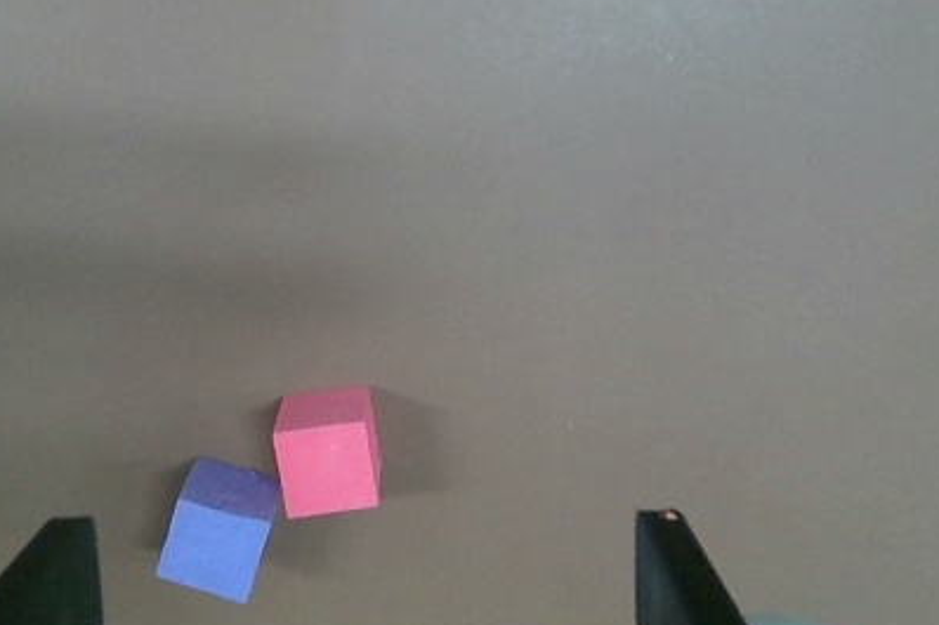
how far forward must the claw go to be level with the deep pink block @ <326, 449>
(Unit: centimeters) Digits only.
39.2
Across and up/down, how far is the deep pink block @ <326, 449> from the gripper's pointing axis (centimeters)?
5.0 to the left and 14.7 down
